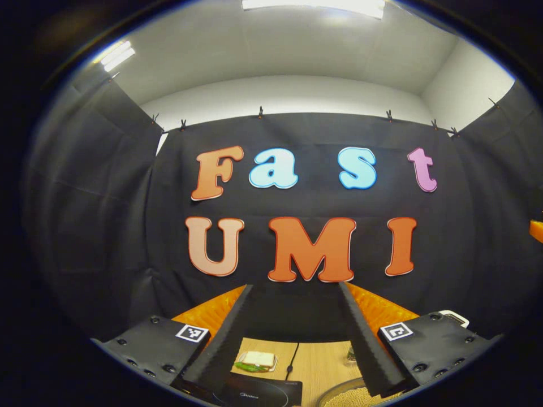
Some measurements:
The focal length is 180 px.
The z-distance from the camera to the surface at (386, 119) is 25.8 inches.
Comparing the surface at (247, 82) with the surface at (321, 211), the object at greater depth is the surface at (247, 82).
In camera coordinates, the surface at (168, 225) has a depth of 29.9 inches.
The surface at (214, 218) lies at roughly 27.7 inches from the camera.
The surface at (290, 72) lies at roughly 53.2 inches from the camera.
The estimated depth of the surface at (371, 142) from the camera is 25.1 inches.
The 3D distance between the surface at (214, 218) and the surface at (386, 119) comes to 36.9 inches.
